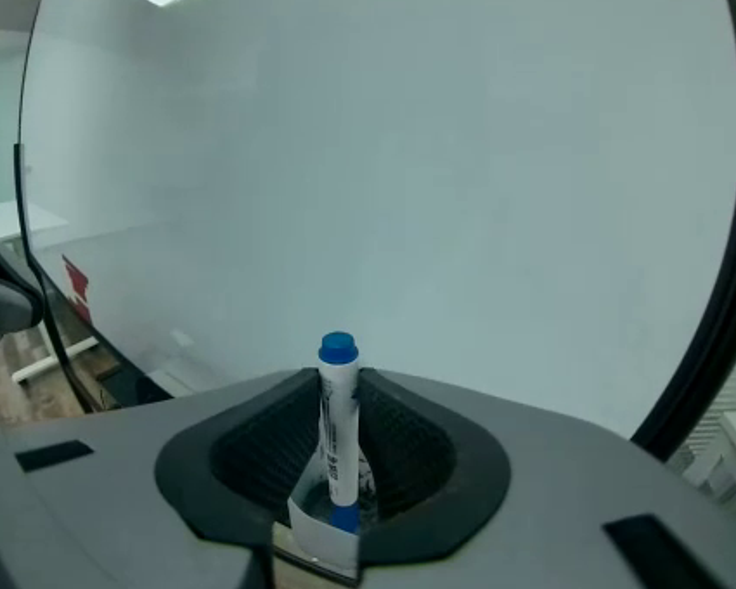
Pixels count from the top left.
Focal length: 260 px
Is it the spot at pixel 229,420 or the blue cap at 338,349 that's closer to the camera?
[A] the spot at pixel 229,420 [B] the blue cap at 338,349
Answer: [A] the spot at pixel 229,420
How far away does the whiteboard at 402,106 sit from the point where this was shot?
[A] 3.4 in [B] 1.0 in [C] 1.8 in
Answer: [A] 3.4 in
Estimate the distance from the camera to the spot at pixel 418,328.
[A] 7.2 in [B] 4.8 in
Answer: [B] 4.8 in
Is the spot at pixel 326,376 more than 2.3 in from where the picture was taken?
[A] Yes [B] No
Answer: [A] Yes
Determine whether the spot at pixel 109,307 is located at a distance greater than 20 in from the camera.
[A] Yes [B] No
Answer: [B] No
